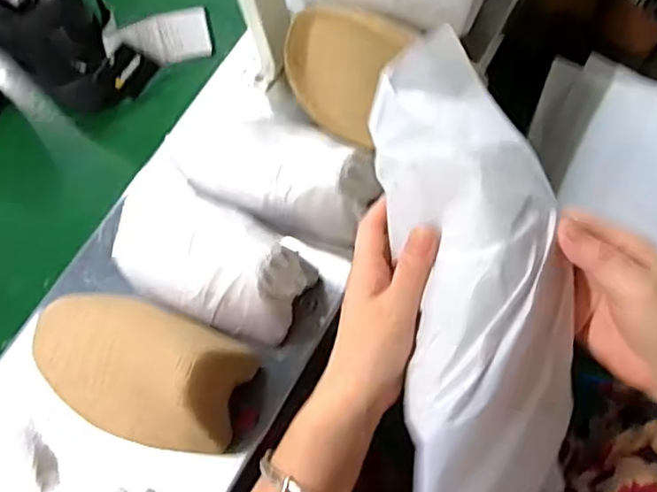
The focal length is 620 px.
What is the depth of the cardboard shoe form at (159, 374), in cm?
48.0
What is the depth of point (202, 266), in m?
0.47
